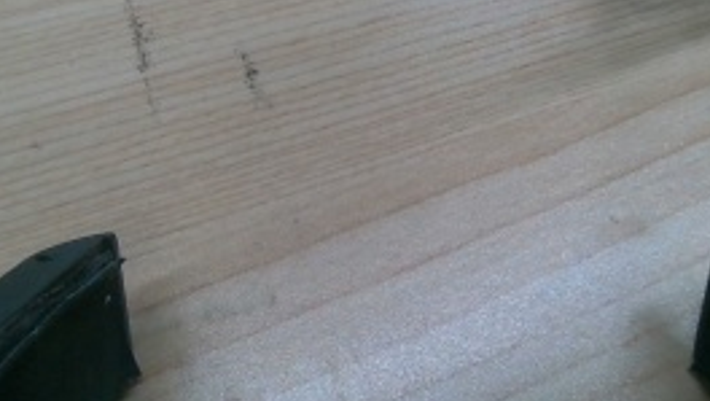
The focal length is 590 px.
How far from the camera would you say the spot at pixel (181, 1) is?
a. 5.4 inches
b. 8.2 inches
a

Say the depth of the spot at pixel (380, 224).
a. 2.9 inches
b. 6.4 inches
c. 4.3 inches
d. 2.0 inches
c

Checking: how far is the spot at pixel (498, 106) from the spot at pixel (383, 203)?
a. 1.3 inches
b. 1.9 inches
a

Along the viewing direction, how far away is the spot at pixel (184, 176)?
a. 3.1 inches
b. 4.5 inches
b

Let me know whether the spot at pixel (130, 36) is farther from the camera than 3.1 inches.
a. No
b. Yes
b

